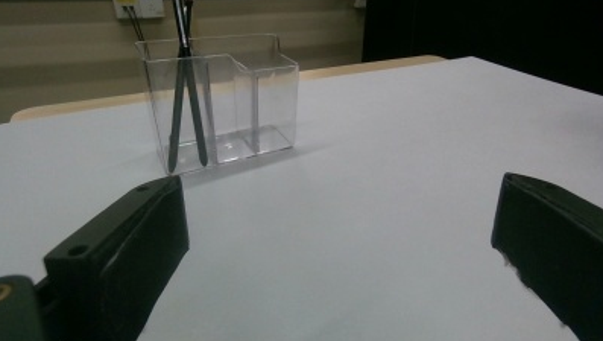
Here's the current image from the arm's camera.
* **the organiser at column 220, row 101 camera distance:** 11 in.
* **estimated depth of the brushes at column 184, row 82:** 10 in.
* **far object the spot at column 277, row 108 vs the spot at column 353, row 25:** The spot at column 353, row 25.
* **distance to the spot at column 360, row 113 minus distance to the spot at column 433, row 218:** 6 in.
* **the spot at column 359, row 75 distance to camera:** 22 in.
* **the spot at column 362, row 274 depth value:** 8 in.
